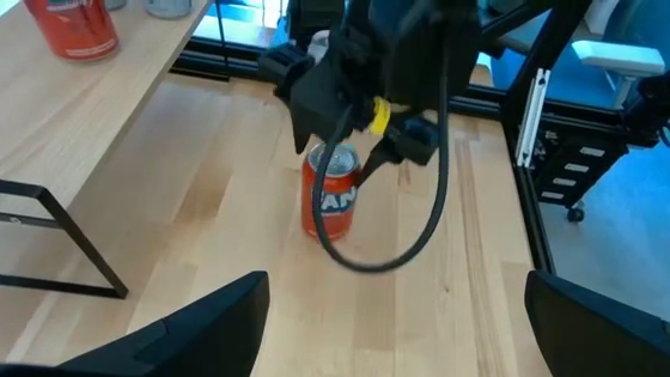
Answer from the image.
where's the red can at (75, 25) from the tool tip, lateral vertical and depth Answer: left: 290 mm, up: 106 mm, forward: 324 mm
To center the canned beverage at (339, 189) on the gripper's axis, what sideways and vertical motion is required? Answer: left: 30 mm, down: 54 mm
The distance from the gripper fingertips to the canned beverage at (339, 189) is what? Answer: 301 mm
